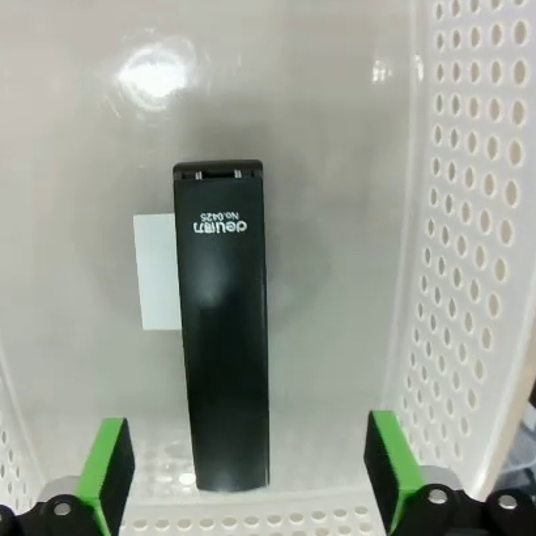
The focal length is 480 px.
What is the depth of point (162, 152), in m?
0.168
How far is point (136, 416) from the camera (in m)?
0.214
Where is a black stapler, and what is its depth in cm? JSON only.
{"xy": [222, 337], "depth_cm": 15.1}
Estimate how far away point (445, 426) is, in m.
0.170
